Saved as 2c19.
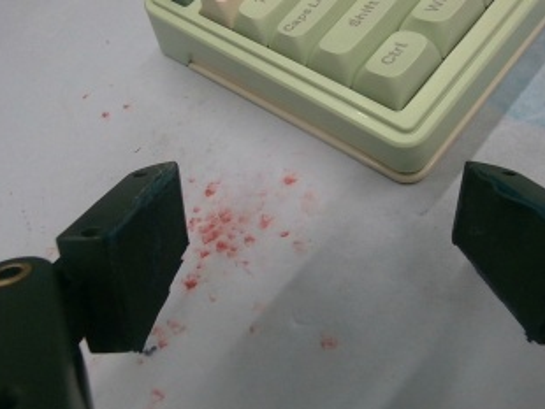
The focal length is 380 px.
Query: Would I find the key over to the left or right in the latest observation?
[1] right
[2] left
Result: [1]
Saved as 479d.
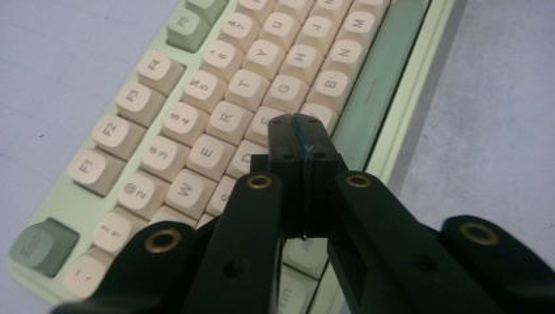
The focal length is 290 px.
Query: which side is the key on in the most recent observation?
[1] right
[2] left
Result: [2]
